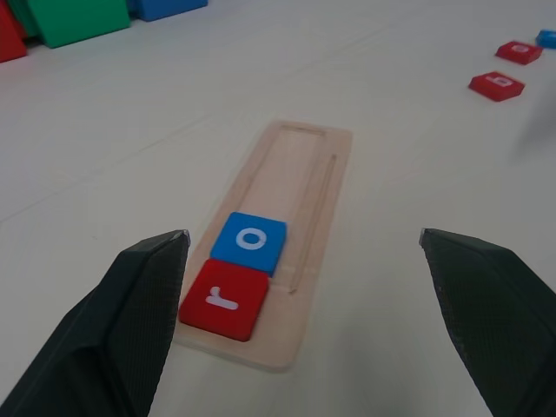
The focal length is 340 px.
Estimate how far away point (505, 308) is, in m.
0.07
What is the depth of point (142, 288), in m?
0.07
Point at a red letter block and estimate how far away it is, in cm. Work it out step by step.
Pixel: (518, 52)
Edges: (500, 48), (538, 57)
Size in the image = sqrt((538 - 500)^2 + (57 - 48)^2) = 39 px
Real size: about 3.6 cm
Depth = focal length * real size / size in the image = 340 * 3.6 / 39 = 31.4 cm
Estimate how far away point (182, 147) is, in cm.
23.0
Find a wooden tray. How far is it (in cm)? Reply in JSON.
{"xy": [288, 182], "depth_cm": 20.3}
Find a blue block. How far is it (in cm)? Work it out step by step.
Pixel: (249, 242)
Edges: (220, 231), (280, 250)
Size in the image = sqrt((280 - 220)^2 + (250 - 231)^2) = 63 px
Real size: about 2.9 cm
Depth = focal length * real size / size in the image = 340 * 2.9 / 63 = 15.7 cm
